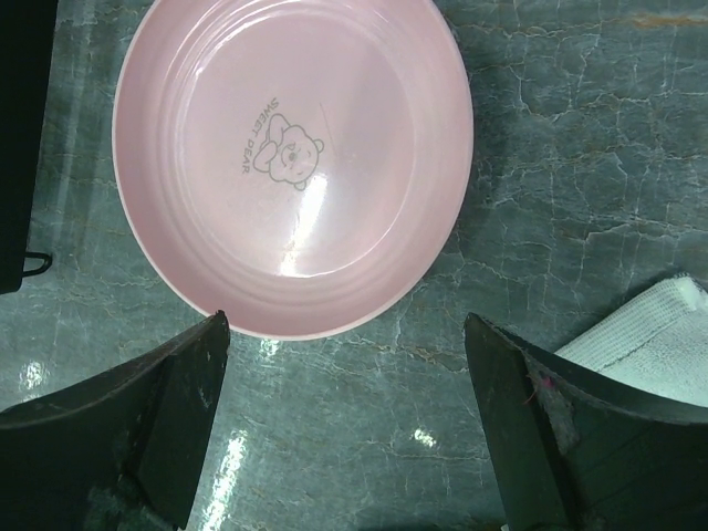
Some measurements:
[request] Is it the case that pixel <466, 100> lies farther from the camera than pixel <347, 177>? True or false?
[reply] False.
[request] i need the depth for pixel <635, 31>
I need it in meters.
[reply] 0.186 m.
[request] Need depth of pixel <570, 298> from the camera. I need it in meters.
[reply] 0.211 m.
